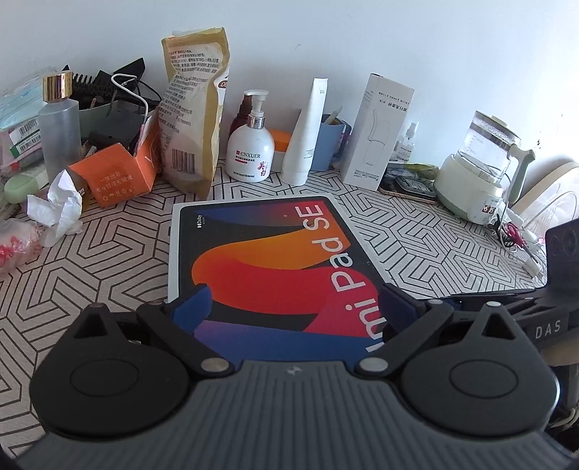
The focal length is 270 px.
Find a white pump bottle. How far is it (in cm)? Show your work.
Location: (250, 148)
Edges: (232, 132), (273, 139)
Size in the image = sqrt((273 - 232)^2 + (139 - 132)^2) = 42 px
Real size ≈ 6.5 cm
Depth = focal length * real size / size in the image = 270 * 6.5 / 42 = 41.8 cm
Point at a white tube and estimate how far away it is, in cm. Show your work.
Location: (306, 133)
Edges: (294, 127), (318, 134)
Size in the image = sqrt((318 - 294)^2 + (134 - 127)^2) = 25 px
Real size ≈ 4.0 cm
Depth = focal length * real size / size in the image = 270 * 4.0 / 25 = 43.2 cm
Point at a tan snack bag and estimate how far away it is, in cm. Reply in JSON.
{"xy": [195, 119], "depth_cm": 28.7}
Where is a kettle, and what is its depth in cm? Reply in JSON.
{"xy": [478, 166], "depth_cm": 47.3}
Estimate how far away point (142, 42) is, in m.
0.342
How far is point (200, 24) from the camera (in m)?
0.356
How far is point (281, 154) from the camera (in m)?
0.454
